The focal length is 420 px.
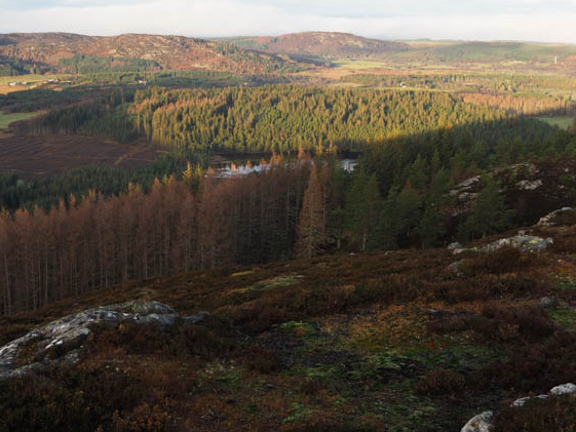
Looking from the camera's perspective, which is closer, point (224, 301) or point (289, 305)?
point (289, 305)

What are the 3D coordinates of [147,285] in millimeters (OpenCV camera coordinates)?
(-17680, 8678, 54200)

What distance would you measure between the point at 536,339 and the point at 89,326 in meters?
16.9

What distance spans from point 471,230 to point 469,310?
160 feet

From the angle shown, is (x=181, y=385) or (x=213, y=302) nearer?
(x=181, y=385)

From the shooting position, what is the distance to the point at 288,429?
1079 centimetres

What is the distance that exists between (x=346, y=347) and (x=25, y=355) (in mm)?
12973

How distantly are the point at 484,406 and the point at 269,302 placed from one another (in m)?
12.2

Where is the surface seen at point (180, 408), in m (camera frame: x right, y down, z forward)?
(-3.02, 5.37, 12.36)

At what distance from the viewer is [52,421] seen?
1126cm

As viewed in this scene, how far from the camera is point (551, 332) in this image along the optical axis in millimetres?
15441

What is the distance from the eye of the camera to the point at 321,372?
48.3ft

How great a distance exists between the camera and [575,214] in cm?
4281

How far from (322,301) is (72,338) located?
36.6ft

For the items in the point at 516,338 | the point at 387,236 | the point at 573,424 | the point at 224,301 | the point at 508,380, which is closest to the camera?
the point at 573,424

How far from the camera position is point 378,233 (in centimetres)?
6950

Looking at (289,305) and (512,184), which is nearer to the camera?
(289,305)

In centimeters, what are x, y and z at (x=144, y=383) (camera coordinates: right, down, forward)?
(-439, 508, 1343)

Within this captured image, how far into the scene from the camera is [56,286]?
3168 inches

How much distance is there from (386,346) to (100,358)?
33.6 ft

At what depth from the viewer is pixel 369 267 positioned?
3320 cm

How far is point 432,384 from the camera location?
12679 mm

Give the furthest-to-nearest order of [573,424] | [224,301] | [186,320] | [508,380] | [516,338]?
[224,301] > [186,320] > [516,338] > [508,380] > [573,424]
